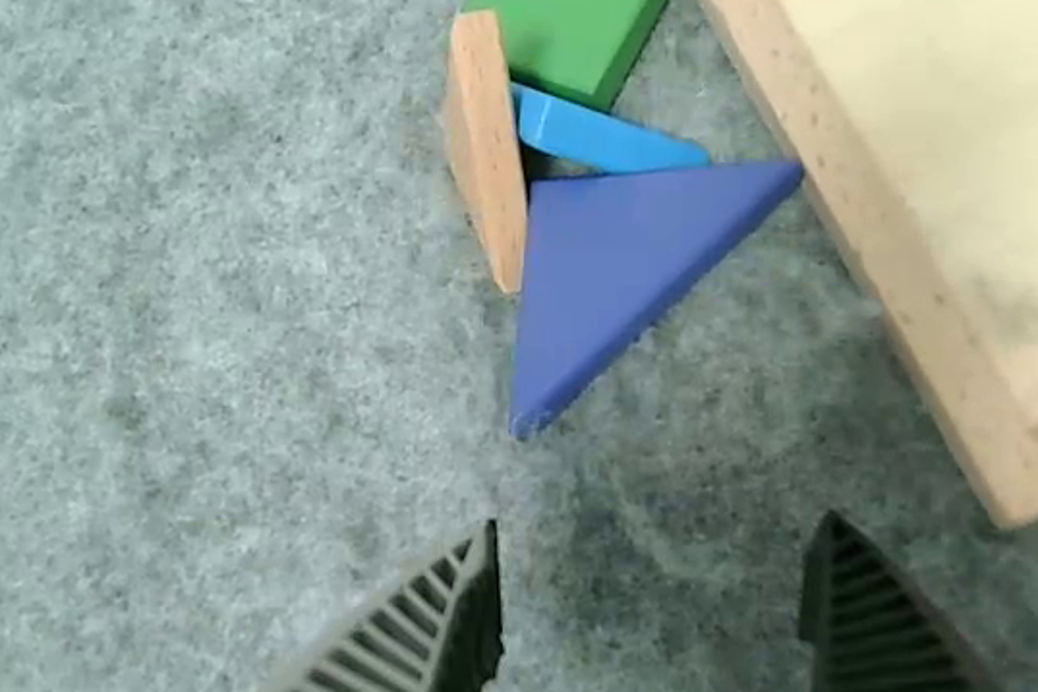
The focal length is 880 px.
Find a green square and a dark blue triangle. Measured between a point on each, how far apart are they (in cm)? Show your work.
Green square: pixel (576, 8), depth ~ 15.1 cm
Dark blue triangle: pixel (625, 261), depth ~ 13.7 cm
Offset across the image ~ 4.6 cm
Depth offset = 15.1 - 13.7 = 1.4 cm
Total distance = sqrt(offset across the image**2 + depth offset**2) = sqrt(4.6**2 + 1.4**2) = 4.8 cm
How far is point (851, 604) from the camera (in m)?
0.101
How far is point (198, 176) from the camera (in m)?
0.171
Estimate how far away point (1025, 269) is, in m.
0.129
